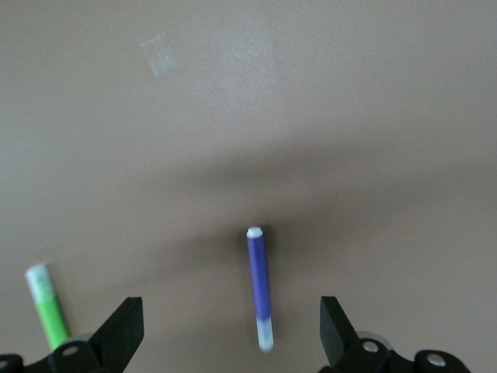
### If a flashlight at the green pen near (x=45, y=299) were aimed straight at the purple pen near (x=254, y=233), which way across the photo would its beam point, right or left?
right

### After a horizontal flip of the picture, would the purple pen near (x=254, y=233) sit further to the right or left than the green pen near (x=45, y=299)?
left

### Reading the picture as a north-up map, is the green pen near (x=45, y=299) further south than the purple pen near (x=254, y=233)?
yes

